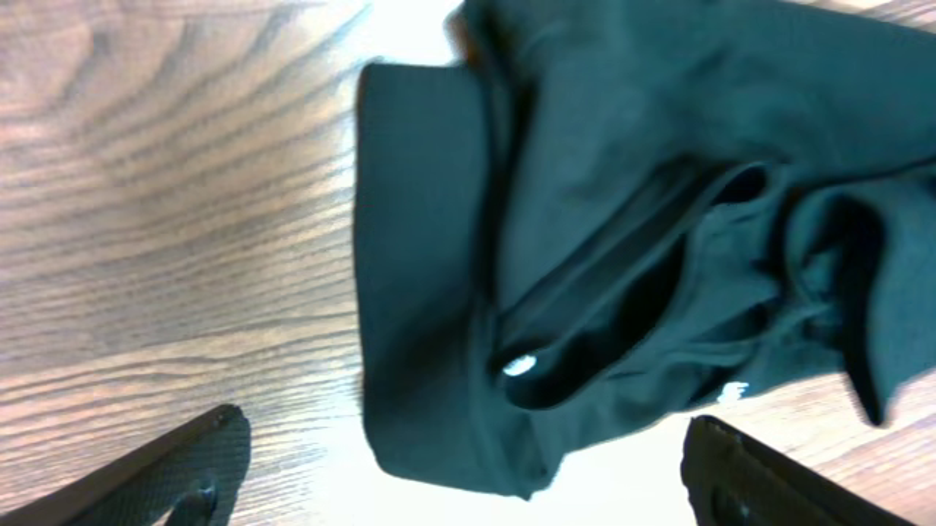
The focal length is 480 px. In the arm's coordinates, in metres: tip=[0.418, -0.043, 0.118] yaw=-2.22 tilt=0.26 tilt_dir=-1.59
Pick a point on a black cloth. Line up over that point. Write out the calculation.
Black cloth: pixel (645, 211)
Spot straight below the gripper: (410, 257)
Gap right in the image ≈ 0.094 m
Gap up in the image ≈ 0.024 m
Image right, in the arm's axes = (cos(yaw), sin(yaw)) = (cos(-2.22), sin(-2.22)) = (-0.605, -0.797)
Image up, in the arm's axes = (-sin(yaw), cos(yaw)) = (0.797, -0.605)
Move = gap right · image right + gap up · image up = 0.094 · (-0.605, -0.797) + 0.024 · (0.797, -0.605) = (-0.038, -0.089) m
New position = tip + move = (0.418, -0.043) + (-0.038, -0.089) = (0.380, -0.132) m
Length of the move = √((-0.038)² + (-0.089)²) = 0.097 m
Lined up before moving (within 0.02 m)? 0.097 ≥ 0.02, so no
